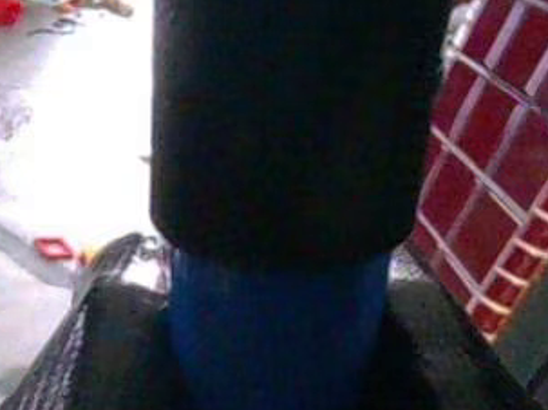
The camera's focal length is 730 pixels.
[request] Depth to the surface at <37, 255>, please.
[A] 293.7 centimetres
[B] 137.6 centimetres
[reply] [B] 137.6 centimetres
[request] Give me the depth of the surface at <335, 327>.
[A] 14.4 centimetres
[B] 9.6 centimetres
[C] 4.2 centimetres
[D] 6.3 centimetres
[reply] [D] 6.3 centimetres
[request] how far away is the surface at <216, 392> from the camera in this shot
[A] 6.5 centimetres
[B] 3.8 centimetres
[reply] [A] 6.5 centimetres
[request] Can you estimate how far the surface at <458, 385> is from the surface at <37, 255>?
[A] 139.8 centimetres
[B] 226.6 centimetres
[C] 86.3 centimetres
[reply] [A] 139.8 centimetres
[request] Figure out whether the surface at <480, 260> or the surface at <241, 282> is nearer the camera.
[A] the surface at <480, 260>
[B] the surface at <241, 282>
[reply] [B] the surface at <241, 282>
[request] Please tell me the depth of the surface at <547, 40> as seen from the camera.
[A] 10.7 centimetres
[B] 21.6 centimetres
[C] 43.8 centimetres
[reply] [C] 43.8 centimetres
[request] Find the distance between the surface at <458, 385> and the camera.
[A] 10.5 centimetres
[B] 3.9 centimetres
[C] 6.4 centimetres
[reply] [C] 6.4 centimetres
